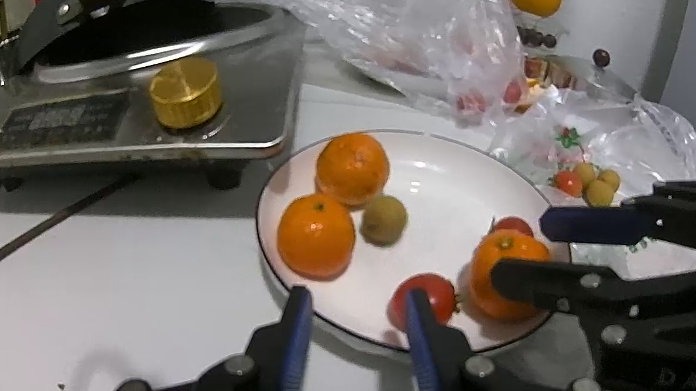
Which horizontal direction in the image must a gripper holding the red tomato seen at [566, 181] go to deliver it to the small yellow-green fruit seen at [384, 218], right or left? left
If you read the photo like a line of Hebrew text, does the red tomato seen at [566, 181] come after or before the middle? before
